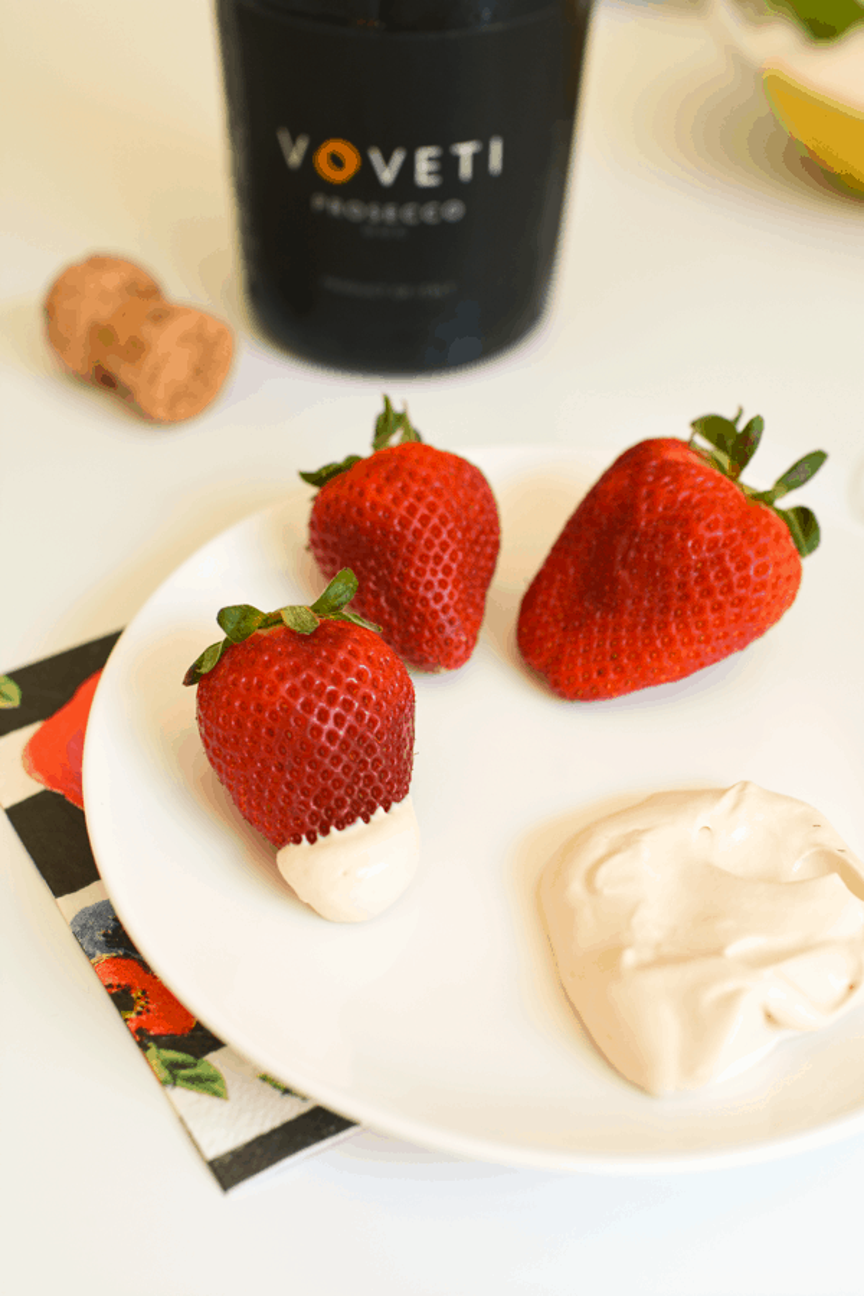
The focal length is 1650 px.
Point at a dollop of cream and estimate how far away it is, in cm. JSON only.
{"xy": [356, 864], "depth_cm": 30.4}
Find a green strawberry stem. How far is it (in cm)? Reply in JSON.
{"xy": [288, 617], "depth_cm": 30.9}
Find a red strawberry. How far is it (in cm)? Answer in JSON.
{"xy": [667, 566], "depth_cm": 34.2}
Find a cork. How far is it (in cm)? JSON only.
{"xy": [137, 339], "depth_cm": 44.1}
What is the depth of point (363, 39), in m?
0.38
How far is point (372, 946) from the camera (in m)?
0.30
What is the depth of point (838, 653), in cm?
36.5
